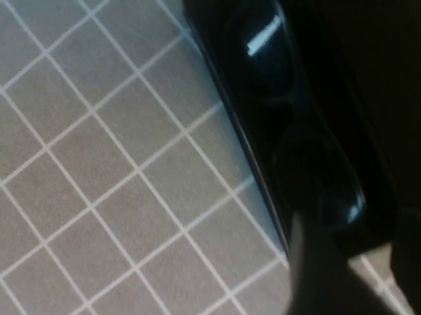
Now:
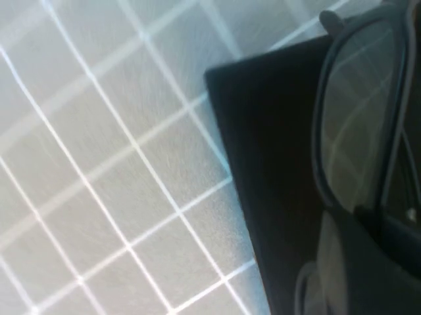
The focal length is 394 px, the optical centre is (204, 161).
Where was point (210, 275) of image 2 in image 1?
[218, 191]
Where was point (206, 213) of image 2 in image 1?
[212, 132]
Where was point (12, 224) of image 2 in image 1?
[22, 159]
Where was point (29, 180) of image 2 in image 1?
[36, 114]
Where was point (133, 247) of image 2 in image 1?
[143, 171]
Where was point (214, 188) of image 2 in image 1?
[218, 107]
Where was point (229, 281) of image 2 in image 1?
[237, 194]
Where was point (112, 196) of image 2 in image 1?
[119, 123]
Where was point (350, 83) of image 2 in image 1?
out of view
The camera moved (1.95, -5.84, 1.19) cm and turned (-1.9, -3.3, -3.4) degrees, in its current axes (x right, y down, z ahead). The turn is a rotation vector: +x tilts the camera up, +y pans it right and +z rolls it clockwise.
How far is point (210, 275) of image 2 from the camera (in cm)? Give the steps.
In image 1: (218, 191)
Lens distortion: small
Corrected for the turn = (218, 191) rotated by (1.9, 3.3, 3.4) degrees = (239, 179)
Disparity in y = 179 - 275 = -96 px
Pixels from centre = 179 - 161 = 18 px
Depth = (focal length * move down - pixels from centre * move ahead) / disparity = (394 * (-5.84) - 18 * 1.19) / (-96) = (-2300.96 - 21.42) / (-96) = -2322.38 / (-96) = 24.2 cm
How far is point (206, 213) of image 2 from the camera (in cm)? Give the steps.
In image 1: (212, 132)
Lens distortion: small
Corrected for the turn = (212, 132) rotated by (1.9, 3.3, 3.4) degrees = (237, 120)
Disparity in y = 120 - 213 = -93 px
Pixels from centre = 120 - 161 = -41 px
Depth = (focal length * move down - pixels from centre * move ahead) / disparity = (394 * (-5.84) - (-41) * 1.19) / (-93) = (-2300.96 - (-48.79)) / (-93) = -2252.17 / (-93) = 24.2 cm
